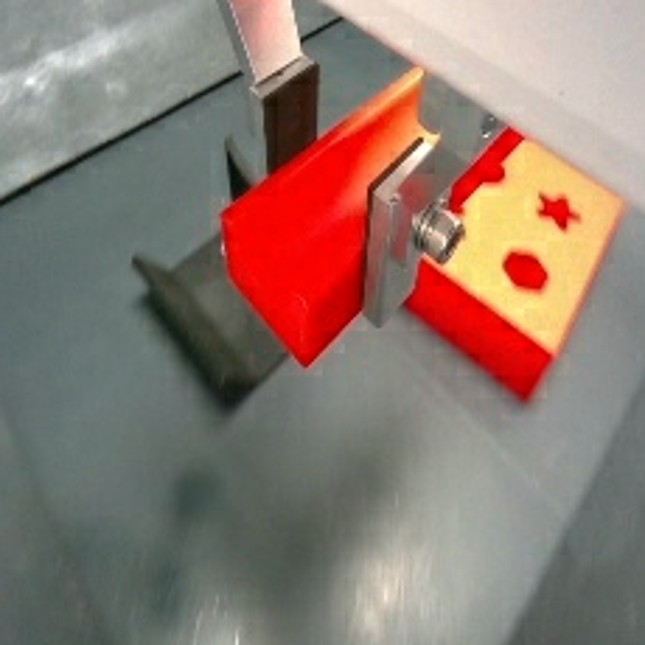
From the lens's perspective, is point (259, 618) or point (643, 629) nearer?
point (643, 629)

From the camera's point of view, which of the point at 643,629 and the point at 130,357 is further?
the point at 130,357

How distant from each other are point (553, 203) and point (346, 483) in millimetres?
256

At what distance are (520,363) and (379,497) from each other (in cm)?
12.9

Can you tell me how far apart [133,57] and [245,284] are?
44.5 centimetres

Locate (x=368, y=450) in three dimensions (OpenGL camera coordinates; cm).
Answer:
(3.3, -6.9, -31.5)

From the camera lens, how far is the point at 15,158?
42.4cm

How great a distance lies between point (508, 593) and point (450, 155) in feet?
0.78

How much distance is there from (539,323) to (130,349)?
1.022ft

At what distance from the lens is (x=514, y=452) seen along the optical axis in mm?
319

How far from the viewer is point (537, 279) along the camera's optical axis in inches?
13.15

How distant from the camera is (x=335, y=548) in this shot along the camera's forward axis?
11.03 inches

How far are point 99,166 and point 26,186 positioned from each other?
7.0 cm

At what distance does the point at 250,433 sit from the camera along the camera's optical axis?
0.32 metres

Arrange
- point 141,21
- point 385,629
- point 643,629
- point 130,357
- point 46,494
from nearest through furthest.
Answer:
point 643,629 < point 385,629 < point 46,494 < point 130,357 < point 141,21

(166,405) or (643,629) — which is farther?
(166,405)

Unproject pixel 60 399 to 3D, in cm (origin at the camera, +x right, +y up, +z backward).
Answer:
(-19.8, -4.4, -32.3)

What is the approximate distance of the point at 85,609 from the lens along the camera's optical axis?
0.24 meters

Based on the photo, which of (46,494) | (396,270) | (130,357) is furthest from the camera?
(130,357)

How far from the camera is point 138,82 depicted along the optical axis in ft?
1.59

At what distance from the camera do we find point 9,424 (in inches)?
12.25

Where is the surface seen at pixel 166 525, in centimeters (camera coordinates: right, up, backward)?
(-10.2, -10.0, -28.2)

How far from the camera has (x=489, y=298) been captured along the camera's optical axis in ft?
1.06
